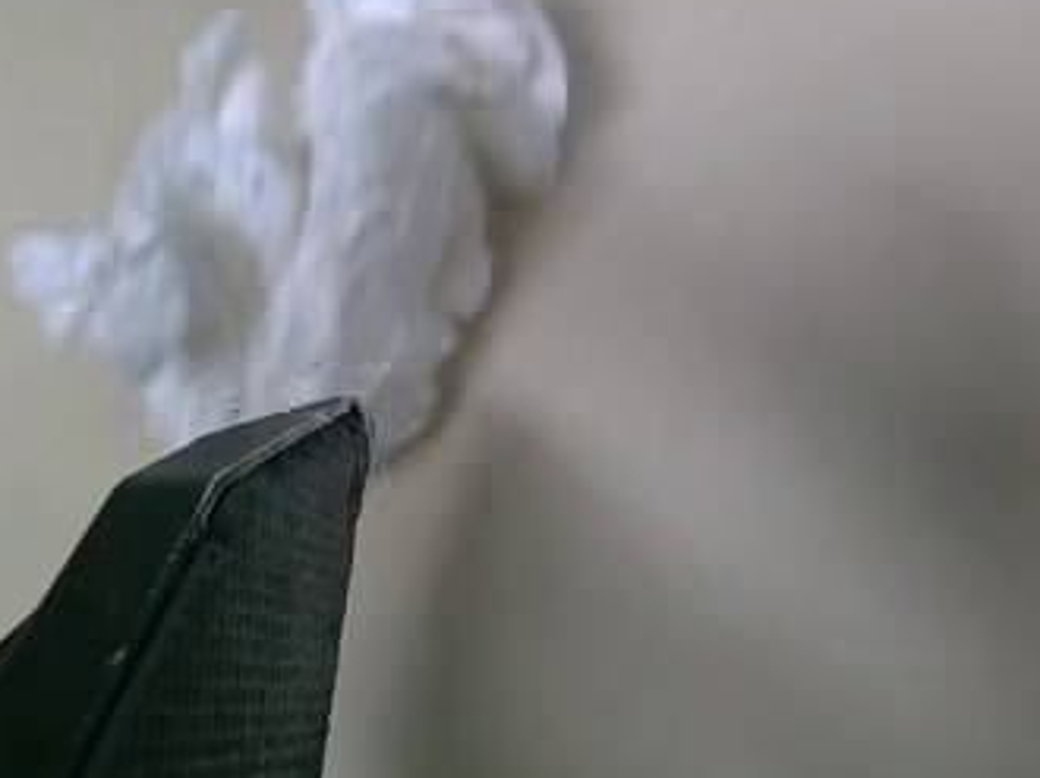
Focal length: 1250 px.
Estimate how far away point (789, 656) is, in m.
0.12
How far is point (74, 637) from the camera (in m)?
0.06
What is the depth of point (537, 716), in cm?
11.3
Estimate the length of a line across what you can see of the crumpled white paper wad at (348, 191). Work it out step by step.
True size ≈ 4.5 cm
Opposite edges: (187, 49), (485, 311)
Apparent size = √((485 − 187)² + (311 − 49)²) = 397 px
